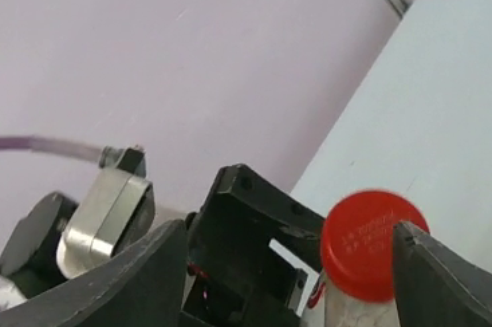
Query: Poking the red cap near (358, 224) so it moves toward the image's vertical centre line: right or left side?
Result: right
Query: Want the red cap near (358, 224) closer to the image centre? Push it from which side, left or right?
Result: right
